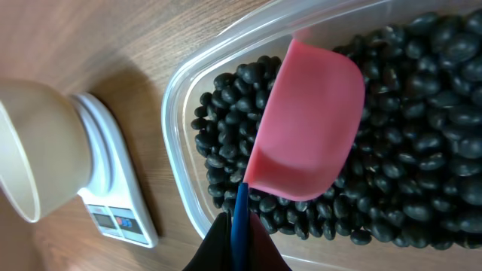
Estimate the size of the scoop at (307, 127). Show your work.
Physical size ≈ 6.6 cm
Edge pixels: (285, 197), (333, 52)
Apparent size = √((333 − 285)² + (197 − 52)²) = 153 px
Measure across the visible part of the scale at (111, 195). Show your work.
Physical size ≈ 21.6 cm
Edge pixels: (75, 94), (127, 242)
Apparent size = √((127 − 75)² + (242 − 94)²) = 157 px
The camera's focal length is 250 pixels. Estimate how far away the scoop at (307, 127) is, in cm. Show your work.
Depth = focal length × physical size ÷ apparent size = 250 × 6.6 ÷ 153 = 10.8 cm
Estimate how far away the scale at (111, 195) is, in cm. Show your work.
Depth = focal length × physical size ÷ apparent size = 250 × 21.6 ÷ 157 = 34.4 cm
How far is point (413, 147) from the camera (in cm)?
10.0
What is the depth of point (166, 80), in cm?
23.7
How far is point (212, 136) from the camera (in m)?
0.14
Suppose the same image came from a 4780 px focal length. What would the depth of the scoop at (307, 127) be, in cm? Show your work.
Depth = focal length × physical size ÷ apparent size = 4780 × 6.6 ÷ 153 = 206.2 cm
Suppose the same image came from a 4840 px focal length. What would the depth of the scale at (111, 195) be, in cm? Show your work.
Depth = focal length × physical size ÷ apparent size = 4840 × 21.6 ÷ 157 = 665.9 cm
